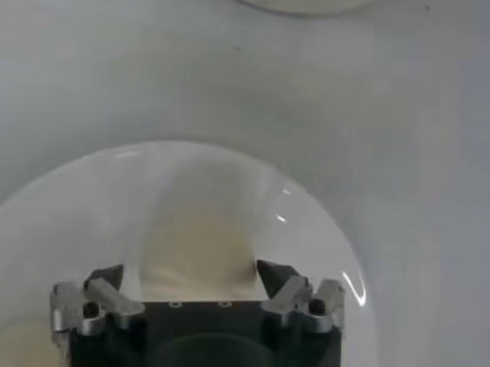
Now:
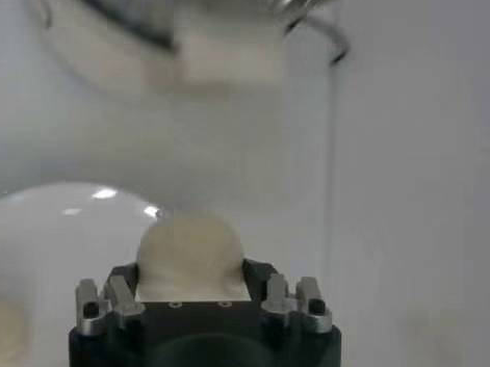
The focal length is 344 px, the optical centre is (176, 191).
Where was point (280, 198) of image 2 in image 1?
[452, 195]
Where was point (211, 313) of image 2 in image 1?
on the gripper
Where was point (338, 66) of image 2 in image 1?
out of view
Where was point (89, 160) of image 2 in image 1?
[188, 128]
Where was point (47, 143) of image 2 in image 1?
[128, 100]
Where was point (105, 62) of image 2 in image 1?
out of view
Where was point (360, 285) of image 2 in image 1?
out of view
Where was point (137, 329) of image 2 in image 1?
on the gripper
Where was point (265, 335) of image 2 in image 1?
on the gripper
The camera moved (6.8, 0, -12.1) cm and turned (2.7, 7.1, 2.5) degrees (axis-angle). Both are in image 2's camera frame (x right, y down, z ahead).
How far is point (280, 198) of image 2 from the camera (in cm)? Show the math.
In image 1: (452, 195)
Lens distortion: small
Without the rotation = (452, 195) rotated by (-2.7, -7.1, -2.5) degrees = (388, 200)
Shift in x = 388 − 280 = 108 px
Pixels from centre = 388 − 176 = 212 px
Depth = (focal length × move right − pixels from centre × move ahead) ÷ shift = (344 × 6.8 − 212 × (-12.1)) ÷ 108 = (2339.2 − (-2565.2)) ÷ 108 = 4904.4 ÷ 108 = 45.4 cm
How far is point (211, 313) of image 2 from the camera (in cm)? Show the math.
In image 1: it moves with the camera, so can't triangulate
Depth by eye ≈ 15.6 cm
